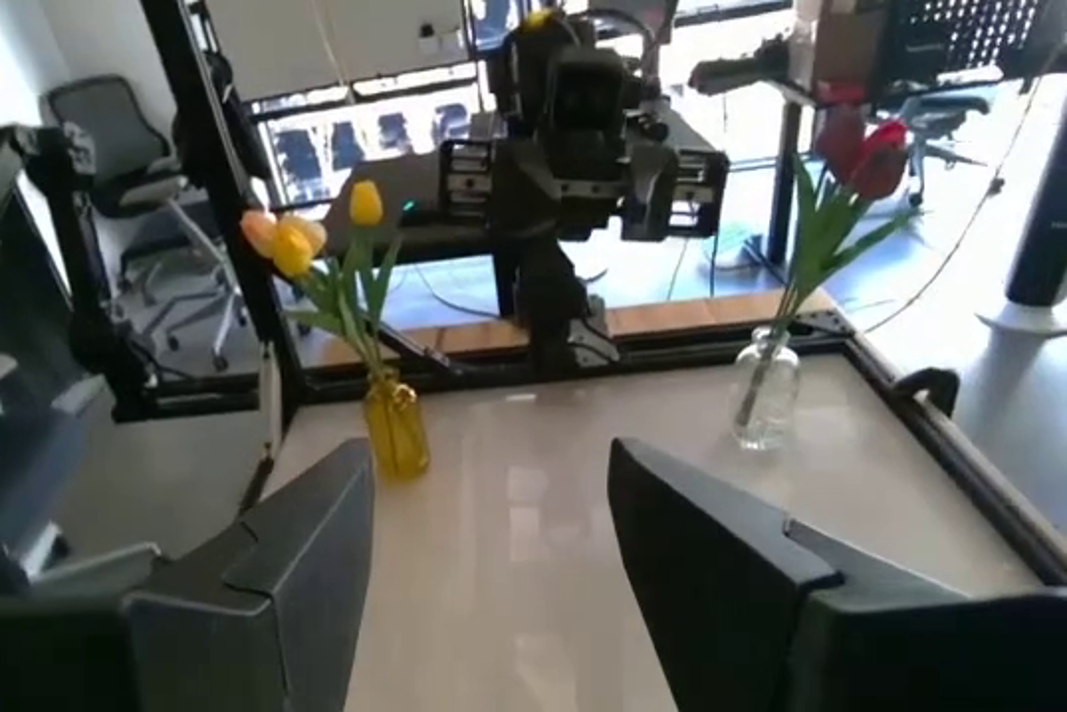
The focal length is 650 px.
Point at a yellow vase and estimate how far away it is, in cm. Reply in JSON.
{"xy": [389, 405], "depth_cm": 69.6}
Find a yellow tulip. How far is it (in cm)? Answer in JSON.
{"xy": [363, 197], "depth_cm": 69.6}
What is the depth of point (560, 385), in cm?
85.2
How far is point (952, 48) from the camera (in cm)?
194.0
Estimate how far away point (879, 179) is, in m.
0.518
